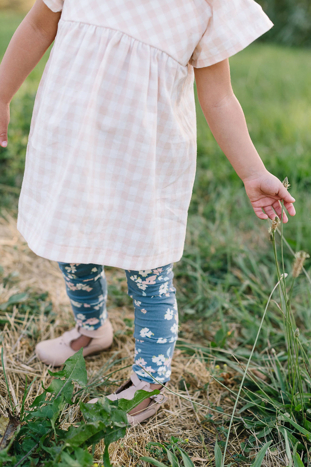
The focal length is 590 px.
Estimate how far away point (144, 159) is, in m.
0.915
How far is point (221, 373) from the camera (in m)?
1.147
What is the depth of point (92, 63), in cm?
89.0
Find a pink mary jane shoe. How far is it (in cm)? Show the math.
Pixel: (129, 395)
Edges: (91, 399), (165, 401)
Size in the image = √((165 - 91)² + (401 - 399)²) = 74 px
Physical size ≈ 13.0 cm
Depth = focal length · physical size / size in the image = 590 · 13.0 / 74 = 103.6 cm
